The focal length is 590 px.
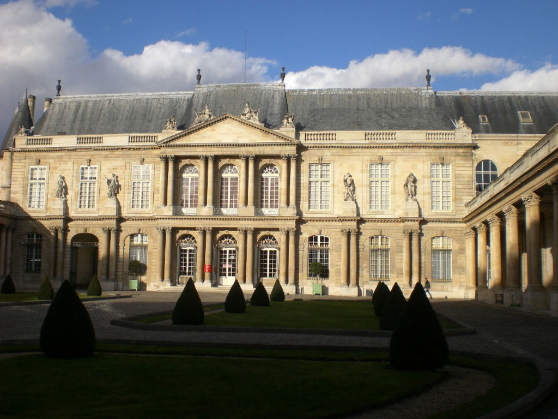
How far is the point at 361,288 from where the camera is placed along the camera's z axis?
35.9 metres

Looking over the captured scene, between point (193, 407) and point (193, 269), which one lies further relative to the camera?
point (193, 269)

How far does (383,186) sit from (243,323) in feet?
68.9

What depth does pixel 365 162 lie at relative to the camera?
3681cm

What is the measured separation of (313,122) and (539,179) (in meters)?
19.4

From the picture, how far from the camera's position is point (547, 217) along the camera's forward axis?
29875mm

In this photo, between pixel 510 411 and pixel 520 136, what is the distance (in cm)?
3268

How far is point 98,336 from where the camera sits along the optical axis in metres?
14.5

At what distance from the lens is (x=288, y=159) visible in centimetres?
3666

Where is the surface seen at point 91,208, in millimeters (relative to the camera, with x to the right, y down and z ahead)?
(-12452, -54, 38938)

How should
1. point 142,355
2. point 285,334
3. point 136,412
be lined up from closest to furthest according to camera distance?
point 136,412, point 142,355, point 285,334

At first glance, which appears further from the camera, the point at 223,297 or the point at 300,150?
the point at 300,150

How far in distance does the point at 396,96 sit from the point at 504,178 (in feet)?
49.7

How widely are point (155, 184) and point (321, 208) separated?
1091 cm

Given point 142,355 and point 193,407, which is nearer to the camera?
point 193,407

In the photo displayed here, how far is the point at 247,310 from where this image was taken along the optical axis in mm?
22531

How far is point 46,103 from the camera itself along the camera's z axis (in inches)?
1710

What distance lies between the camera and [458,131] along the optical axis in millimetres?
36500

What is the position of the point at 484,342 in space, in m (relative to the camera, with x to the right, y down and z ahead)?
(4.90, 3.17, 13.98)

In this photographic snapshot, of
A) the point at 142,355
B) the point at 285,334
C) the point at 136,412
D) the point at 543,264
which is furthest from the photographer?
the point at 543,264

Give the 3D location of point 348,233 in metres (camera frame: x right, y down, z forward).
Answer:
(4.27, 1.46, 36.09)

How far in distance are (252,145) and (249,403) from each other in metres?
29.8

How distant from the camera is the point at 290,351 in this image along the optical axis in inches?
494
